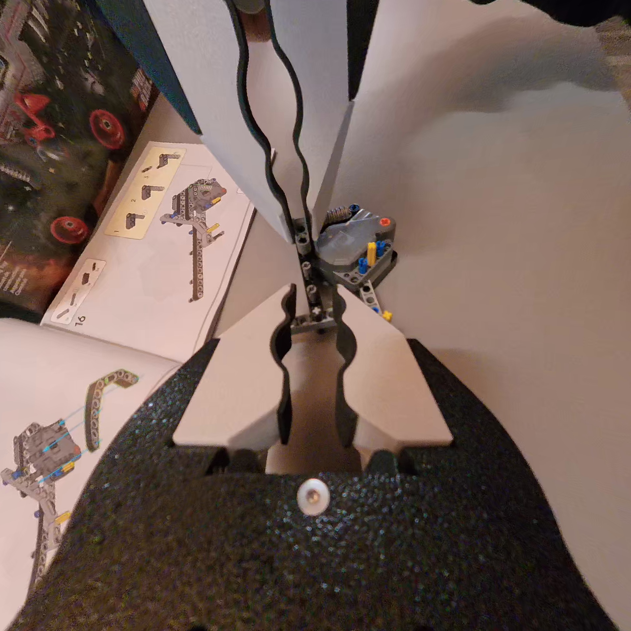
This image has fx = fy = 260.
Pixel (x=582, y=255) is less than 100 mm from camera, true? No
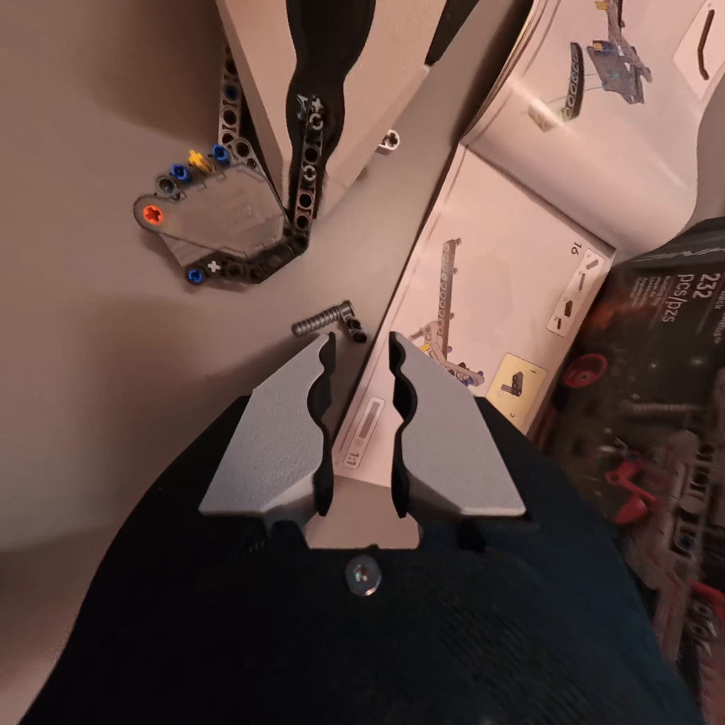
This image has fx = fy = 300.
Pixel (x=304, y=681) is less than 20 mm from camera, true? No
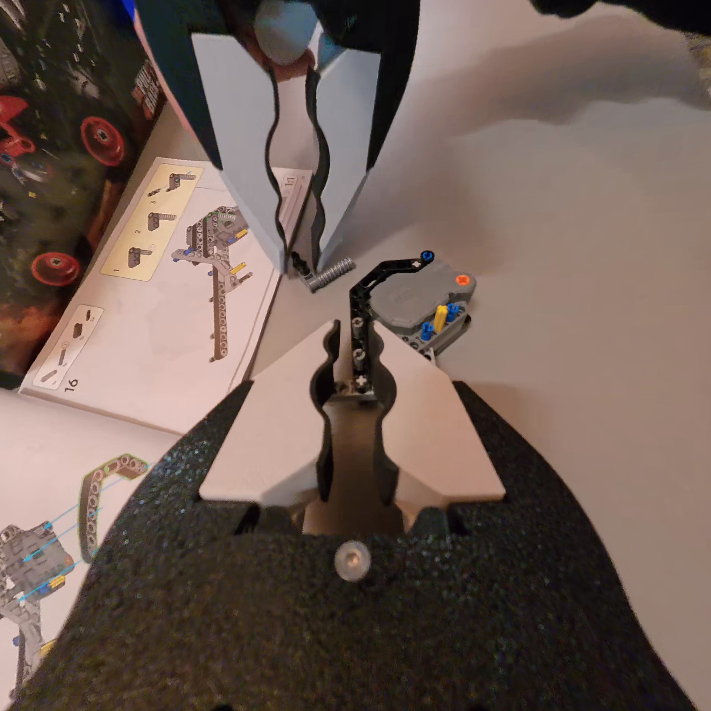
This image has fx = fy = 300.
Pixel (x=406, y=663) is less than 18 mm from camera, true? No
